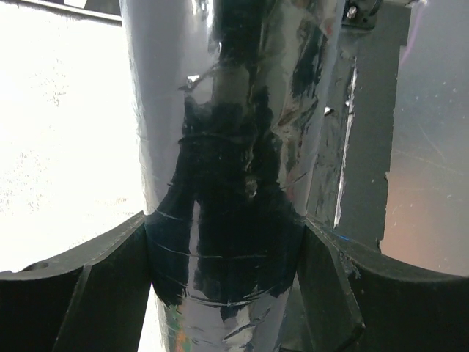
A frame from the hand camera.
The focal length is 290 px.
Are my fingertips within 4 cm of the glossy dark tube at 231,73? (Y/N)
N
